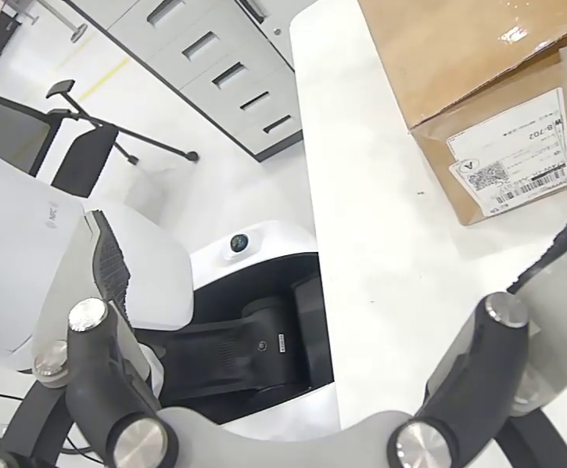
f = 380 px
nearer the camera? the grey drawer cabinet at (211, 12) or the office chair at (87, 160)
the grey drawer cabinet

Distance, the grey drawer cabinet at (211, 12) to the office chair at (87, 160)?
74.1 cm

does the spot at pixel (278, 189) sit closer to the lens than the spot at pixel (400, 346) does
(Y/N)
N

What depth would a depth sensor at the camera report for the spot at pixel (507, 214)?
34.5 cm

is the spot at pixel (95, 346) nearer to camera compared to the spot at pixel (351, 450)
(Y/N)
N

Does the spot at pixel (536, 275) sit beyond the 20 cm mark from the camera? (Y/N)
N

